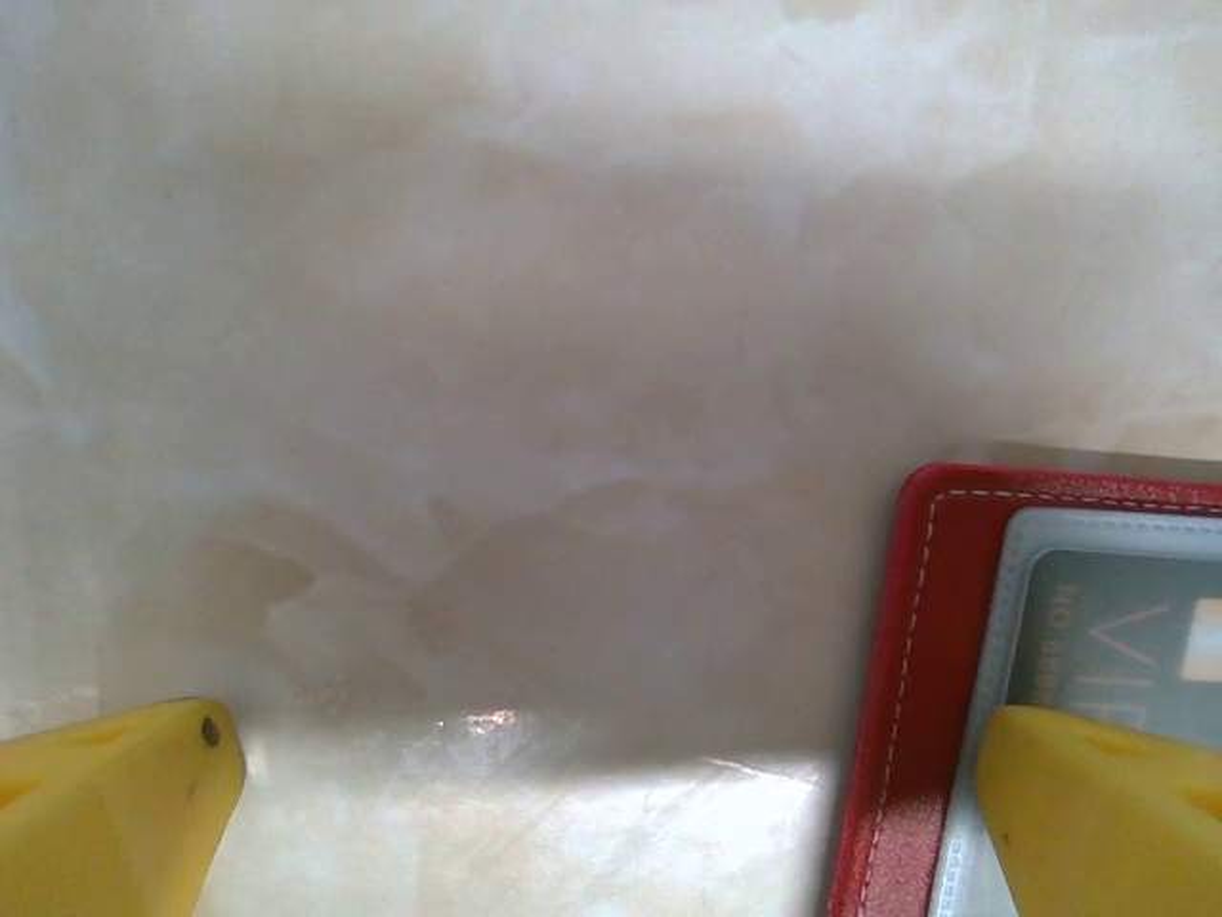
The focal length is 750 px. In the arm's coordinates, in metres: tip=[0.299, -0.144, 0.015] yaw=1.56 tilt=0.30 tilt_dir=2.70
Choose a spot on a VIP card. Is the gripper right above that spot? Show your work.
VIP card: at (1127, 631)
Where the gripper would land: (600, 723)
Offset right in the picture ≈ 0.066 m
Offset up in the picture ≈ 0.014 m
Picture right, in the arm's axes = (cos(yaw), sin(yaw)) = (cos(1.56), sin(1.56)) = (0.011, 1.000)
Picture up, in the arm's axes = (-sin(yaw), cos(yaw)) = (-1.000, 0.011)
Move = offset right * picture right + offset up * picture up = 0.066 * (0.011, 1.000) + 0.014 * (-1.000, 0.011) = (-0.013, 0.066) m
Goal = tip + move = (0.299, -0.144) + (-0.013, 0.066) = (0.286, -0.078) m
Length of the move = sqrt((-0.013)^2 + 0.066^2) = 0.067 m
Lined up (within 0.02 m)? 0.067 >= 0.02, so no
